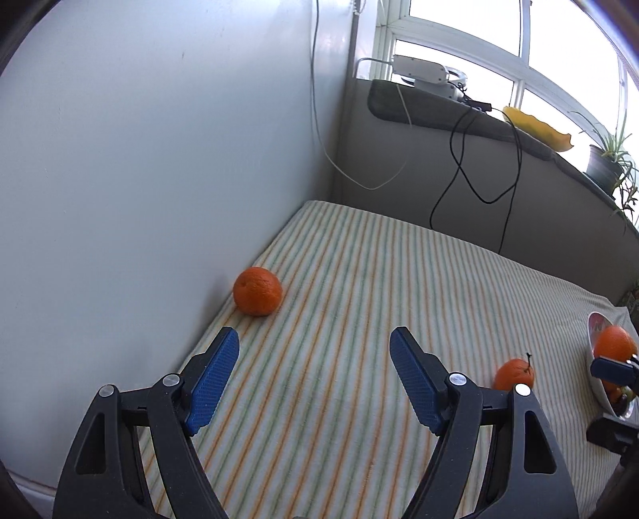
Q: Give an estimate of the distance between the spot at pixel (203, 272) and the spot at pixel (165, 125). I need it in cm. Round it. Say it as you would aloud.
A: Eleven centimetres.
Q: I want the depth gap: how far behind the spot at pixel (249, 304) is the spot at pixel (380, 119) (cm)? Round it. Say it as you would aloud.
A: Twenty-two centimetres.
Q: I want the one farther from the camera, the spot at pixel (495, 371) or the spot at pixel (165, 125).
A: The spot at pixel (495, 371).
